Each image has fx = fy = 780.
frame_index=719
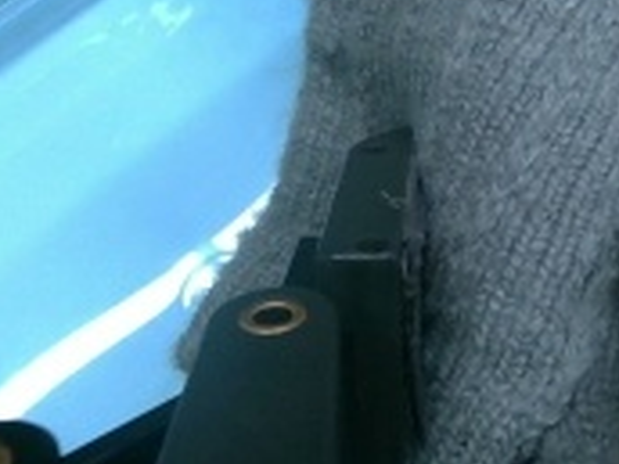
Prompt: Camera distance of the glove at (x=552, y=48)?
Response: 9.3cm

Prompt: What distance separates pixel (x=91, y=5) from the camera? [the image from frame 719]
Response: 29.5cm

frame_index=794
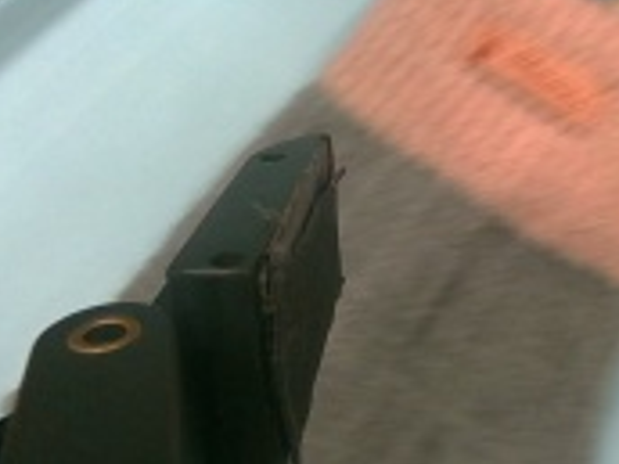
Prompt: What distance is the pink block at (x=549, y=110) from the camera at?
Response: 18.0cm

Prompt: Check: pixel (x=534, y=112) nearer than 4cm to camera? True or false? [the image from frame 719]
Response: False

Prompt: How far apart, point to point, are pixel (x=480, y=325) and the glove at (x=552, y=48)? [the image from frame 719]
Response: 3.6cm

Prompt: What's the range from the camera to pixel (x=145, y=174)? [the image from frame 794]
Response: 20.8cm

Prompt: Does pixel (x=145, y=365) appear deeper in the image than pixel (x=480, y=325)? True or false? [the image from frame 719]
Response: True

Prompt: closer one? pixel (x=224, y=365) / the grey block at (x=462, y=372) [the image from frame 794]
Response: Pixel (x=224, y=365)

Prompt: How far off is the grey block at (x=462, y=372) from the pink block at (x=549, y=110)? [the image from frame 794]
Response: 6.6cm

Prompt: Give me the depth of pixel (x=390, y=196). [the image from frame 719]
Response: 9.0cm

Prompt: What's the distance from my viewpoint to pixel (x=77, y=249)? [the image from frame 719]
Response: 26.2cm

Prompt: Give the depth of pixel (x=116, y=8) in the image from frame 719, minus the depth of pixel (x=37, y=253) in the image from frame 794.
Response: 8.7cm

